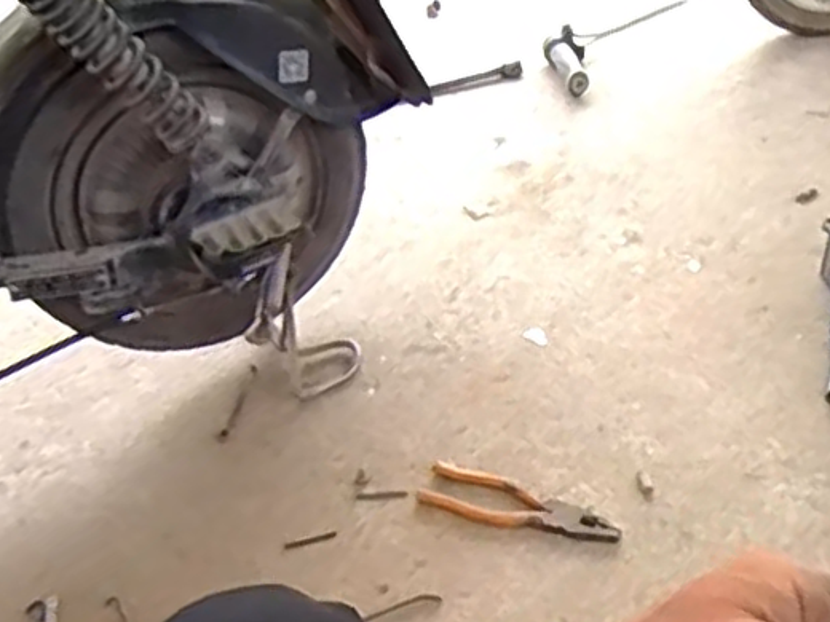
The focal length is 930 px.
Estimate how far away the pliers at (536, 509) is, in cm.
88.9
